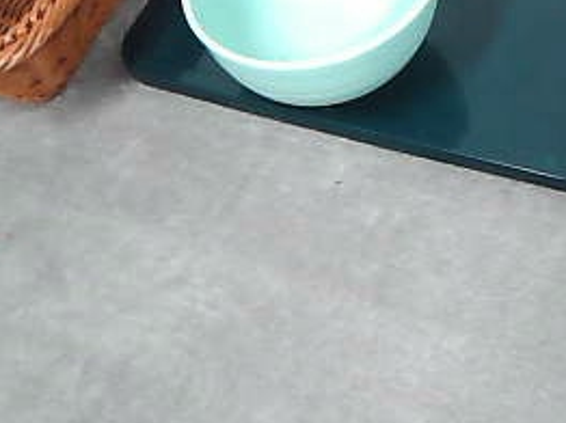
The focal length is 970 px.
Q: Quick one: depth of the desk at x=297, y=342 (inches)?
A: around 15.9 inches
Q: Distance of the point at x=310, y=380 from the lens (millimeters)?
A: around 393 millimeters
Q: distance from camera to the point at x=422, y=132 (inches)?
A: around 17.5 inches
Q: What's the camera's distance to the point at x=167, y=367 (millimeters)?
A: around 411 millimeters
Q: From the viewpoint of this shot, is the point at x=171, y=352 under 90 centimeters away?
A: yes
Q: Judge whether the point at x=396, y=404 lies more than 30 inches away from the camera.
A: no
